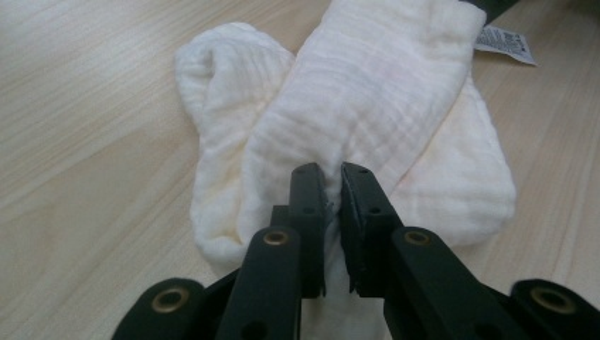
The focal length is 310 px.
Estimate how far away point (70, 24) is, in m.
0.174
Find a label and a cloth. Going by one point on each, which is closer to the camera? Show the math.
Label: pixel (503, 41), depth ~ 18.3 cm
Cloth: pixel (371, 102), depth ~ 11.6 cm
Depths: 11.6 < 18.3
Answer: cloth
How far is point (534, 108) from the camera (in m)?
0.159
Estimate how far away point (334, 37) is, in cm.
13.9
